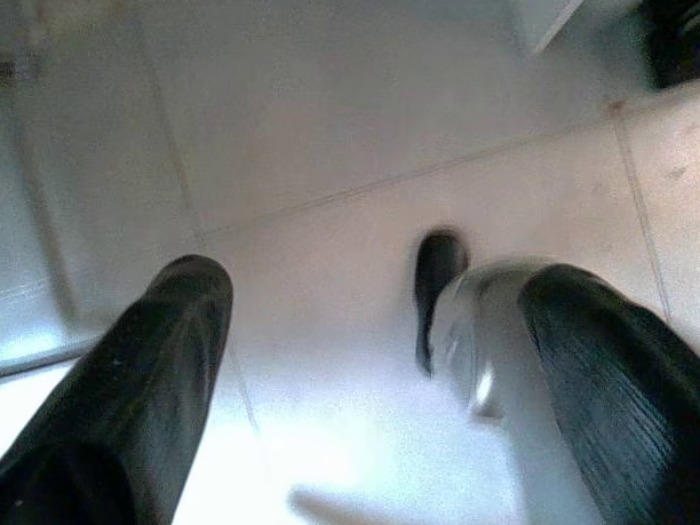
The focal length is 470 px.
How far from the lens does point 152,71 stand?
2.096 feet

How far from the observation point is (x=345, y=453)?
65.5 cm

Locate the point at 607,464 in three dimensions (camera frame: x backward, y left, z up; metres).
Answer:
(-0.071, -0.040, -0.031)

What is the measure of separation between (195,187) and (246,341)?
0.745ft

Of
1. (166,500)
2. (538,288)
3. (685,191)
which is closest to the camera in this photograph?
(166,500)

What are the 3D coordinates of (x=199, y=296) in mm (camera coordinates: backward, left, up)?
(-82, 27, -6)

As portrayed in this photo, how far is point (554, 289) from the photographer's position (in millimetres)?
94

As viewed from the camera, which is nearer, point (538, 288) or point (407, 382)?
point (538, 288)

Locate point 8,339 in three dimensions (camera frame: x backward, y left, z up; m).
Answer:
(-0.675, 0.501, -0.112)

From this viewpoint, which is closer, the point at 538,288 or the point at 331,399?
the point at 538,288

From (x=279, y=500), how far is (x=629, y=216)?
61.7 cm

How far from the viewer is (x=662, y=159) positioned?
58.6cm

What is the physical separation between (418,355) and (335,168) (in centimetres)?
27.4

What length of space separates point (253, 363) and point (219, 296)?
590 millimetres

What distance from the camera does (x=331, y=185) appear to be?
62.4cm

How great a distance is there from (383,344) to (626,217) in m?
0.355

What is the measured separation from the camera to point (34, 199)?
25.89 inches

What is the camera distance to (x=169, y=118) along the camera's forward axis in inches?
25.23

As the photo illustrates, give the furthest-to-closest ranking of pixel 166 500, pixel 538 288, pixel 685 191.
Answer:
pixel 685 191 > pixel 538 288 > pixel 166 500

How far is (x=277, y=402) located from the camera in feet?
2.158

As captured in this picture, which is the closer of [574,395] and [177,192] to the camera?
[574,395]

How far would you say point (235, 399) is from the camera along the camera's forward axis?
66.3cm

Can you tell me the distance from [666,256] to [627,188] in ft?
0.334
